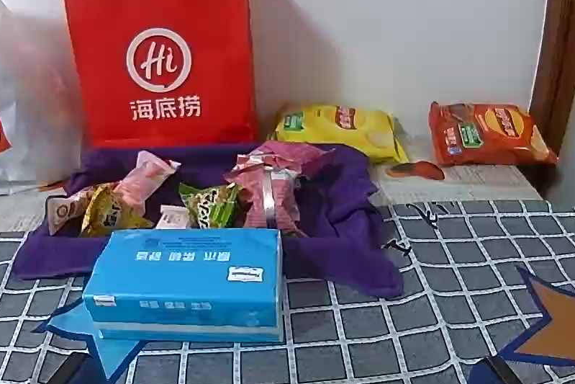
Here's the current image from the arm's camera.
Measured across, the blue pack near 155,283 comes to 3.6 inches.
Between the blue pack near 155,283 and the red paper bag near 163,55, the greater distance from the camera belongs to the red paper bag.
In this image, the depth of the green snack packet near 211,205 is roughly 17.1 inches.
